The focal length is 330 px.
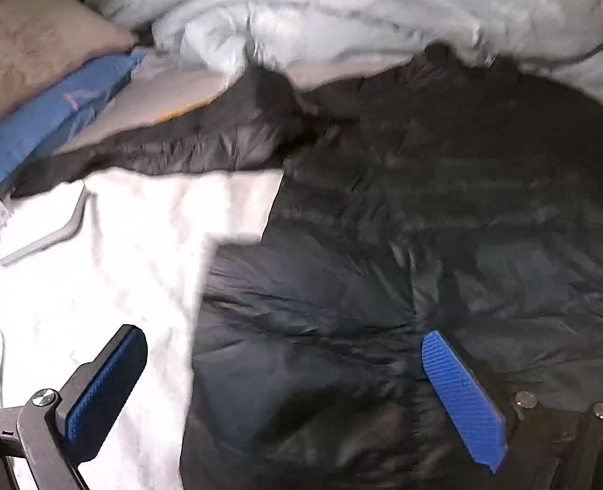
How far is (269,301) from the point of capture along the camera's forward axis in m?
0.193

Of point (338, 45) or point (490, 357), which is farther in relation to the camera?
point (338, 45)

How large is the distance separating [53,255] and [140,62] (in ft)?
2.072

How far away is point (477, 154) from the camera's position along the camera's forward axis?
0.877 ft

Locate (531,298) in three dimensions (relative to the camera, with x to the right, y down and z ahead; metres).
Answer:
(0.135, 0.032, 0.155)

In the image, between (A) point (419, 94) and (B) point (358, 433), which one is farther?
(A) point (419, 94)

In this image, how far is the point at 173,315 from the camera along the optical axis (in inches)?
7.79

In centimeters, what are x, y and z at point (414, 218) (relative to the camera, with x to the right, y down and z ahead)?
(8.2, -1.9, 22.6)

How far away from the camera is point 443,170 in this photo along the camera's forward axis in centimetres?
26.2

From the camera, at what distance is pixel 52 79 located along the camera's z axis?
0.453 metres

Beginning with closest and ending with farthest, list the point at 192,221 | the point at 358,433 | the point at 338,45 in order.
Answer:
the point at 358,433 → the point at 192,221 → the point at 338,45

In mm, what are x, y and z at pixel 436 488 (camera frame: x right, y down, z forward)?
(65, 114, 112)

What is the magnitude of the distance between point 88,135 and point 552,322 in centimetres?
67.8

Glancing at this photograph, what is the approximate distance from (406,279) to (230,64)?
529 mm

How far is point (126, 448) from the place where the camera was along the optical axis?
0.445 ft

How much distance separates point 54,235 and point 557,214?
45.2 cm

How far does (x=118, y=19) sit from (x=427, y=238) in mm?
840

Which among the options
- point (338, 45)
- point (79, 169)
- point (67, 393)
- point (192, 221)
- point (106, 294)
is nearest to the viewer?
point (67, 393)

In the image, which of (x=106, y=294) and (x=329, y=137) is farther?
(x=329, y=137)

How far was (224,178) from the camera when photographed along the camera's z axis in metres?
0.303

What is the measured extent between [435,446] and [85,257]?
295mm

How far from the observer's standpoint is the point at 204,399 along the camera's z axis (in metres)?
0.157

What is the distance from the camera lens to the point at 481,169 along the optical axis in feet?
0.823
